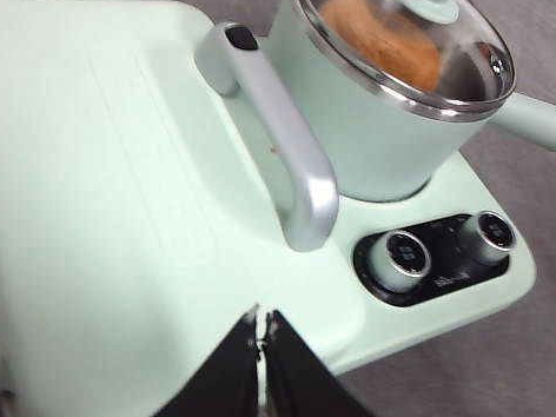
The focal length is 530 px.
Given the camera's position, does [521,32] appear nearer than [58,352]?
No

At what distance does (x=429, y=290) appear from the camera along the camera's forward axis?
33.4cm

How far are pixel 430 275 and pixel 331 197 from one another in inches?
4.77

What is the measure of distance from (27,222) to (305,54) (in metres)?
0.176

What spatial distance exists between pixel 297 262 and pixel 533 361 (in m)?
0.246

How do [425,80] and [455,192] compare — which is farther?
[455,192]

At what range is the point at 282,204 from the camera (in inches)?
11.07

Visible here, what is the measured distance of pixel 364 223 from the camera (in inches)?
13.73

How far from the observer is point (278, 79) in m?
0.288

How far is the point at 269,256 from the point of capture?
26.6 centimetres

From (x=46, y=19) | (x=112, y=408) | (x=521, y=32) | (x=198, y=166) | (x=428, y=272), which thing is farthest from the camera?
(x=521, y=32)

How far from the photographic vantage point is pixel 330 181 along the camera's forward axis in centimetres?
25.7

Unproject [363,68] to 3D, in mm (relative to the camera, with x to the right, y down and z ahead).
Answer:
(46, -76, 292)

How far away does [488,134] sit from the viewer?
577 mm

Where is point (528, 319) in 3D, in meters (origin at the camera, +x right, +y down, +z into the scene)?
(0.198, 0.088, 0.435)

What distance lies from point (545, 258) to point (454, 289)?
193mm

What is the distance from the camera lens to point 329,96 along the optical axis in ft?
1.015
